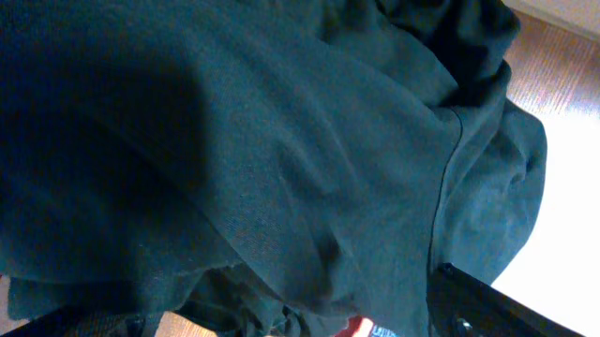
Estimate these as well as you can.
Which one is closer up, pixel x=577, y=310 or pixel x=139, y=305? pixel x=139, y=305
Can you measure pixel x=323, y=303 to pixel x=213, y=283, in millimeters? 59 mm
Quick one: pixel x=323, y=303 or pixel x=516, y=175, which is farther out from the camera? pixel x=516, y=175
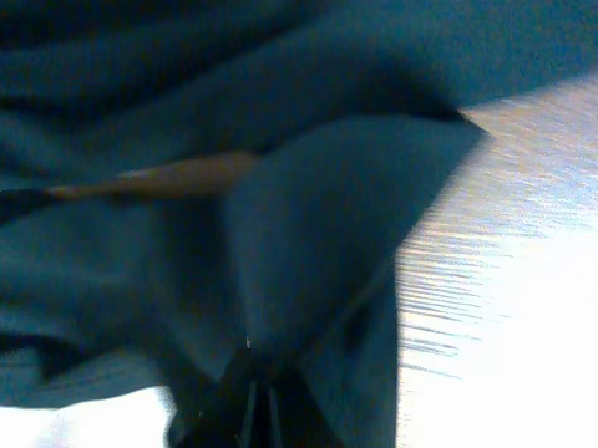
Can you measure pixel x=587, y=132 to pixel x=461, y=84, in millimeters? 45 mm
Quick one: pixel x=120, y=235 or pixel x=461, y=84, which is farther out from the camera? pixel x=120, y=235
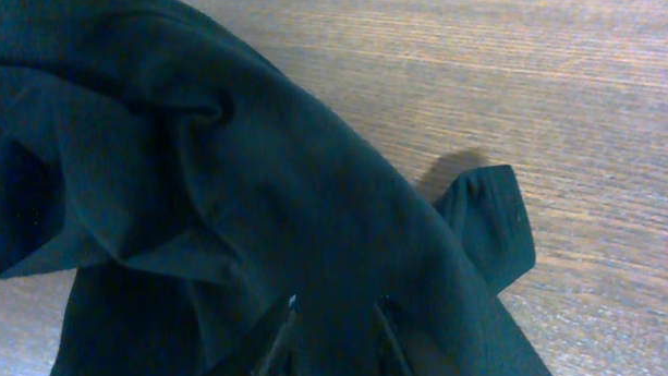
Can you measure pixel x=13, y=219 to pixel x=235, y=218, in millimeters? 104 mm
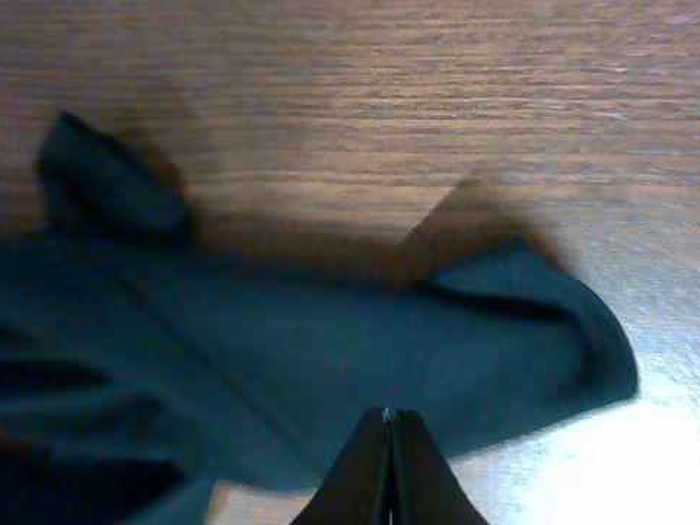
Can you measure pixel x=69, y=333 to pixel x=94, y=32, in millimeters? 102 mm
